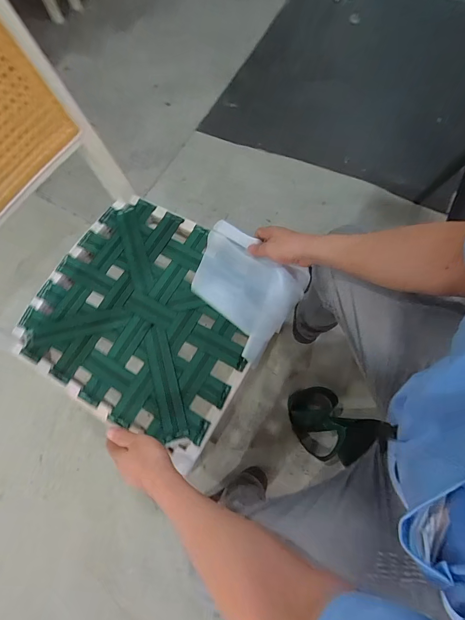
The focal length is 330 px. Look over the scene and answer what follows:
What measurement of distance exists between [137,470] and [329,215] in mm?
1067

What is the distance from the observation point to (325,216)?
1.209 m

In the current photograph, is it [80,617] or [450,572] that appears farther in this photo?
[80,617]

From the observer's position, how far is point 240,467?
0.953 meters

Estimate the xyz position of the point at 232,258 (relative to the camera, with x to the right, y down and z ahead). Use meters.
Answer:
(0.001, -0.107, 0.674)

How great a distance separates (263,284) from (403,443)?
363 mm

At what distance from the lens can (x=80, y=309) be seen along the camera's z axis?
674mm

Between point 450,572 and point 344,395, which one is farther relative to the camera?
point 344,395

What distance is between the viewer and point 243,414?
3.304 ft

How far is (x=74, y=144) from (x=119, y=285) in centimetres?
26.9

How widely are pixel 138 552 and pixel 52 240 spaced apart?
1084 mm

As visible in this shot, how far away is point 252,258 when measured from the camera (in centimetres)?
65.7

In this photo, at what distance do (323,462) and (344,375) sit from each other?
0.864 ft

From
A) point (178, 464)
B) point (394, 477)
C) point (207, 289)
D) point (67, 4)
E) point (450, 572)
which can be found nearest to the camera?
point (450, 572)

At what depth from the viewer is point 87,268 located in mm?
693

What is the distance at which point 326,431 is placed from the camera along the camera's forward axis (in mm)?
976

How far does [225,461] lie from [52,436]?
53.7 cm

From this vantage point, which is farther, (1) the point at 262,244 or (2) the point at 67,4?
(2) the point at 67,4

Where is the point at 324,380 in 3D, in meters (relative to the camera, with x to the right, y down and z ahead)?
(0.290, 0.223, 1.026)

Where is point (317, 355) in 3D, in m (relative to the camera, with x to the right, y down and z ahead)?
(0.271, 0.144, 1.034)

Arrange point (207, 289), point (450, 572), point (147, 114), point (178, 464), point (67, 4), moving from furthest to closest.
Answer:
point (67, 4), point (147, 114), point (207, 289), point (178, 464), point (450, 572)

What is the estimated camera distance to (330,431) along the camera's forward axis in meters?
0.974

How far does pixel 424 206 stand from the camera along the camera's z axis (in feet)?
3.740
